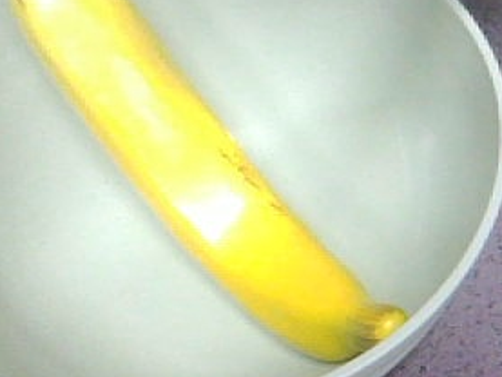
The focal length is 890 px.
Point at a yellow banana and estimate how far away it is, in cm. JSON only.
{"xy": [193, 174], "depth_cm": 30.4}
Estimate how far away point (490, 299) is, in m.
0.343
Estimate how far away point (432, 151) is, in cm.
31.3
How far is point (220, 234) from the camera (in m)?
0.301
